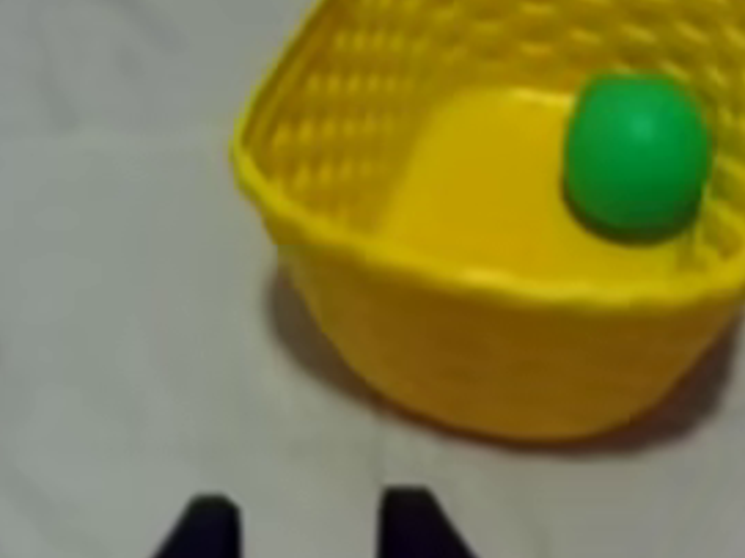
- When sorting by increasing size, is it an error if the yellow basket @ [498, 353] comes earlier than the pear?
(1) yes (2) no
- (1)
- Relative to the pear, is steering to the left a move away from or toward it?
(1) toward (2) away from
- (2)
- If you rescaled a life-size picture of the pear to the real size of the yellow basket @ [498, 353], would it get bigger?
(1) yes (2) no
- (1)
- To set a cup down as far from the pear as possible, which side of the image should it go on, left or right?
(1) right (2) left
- (2)
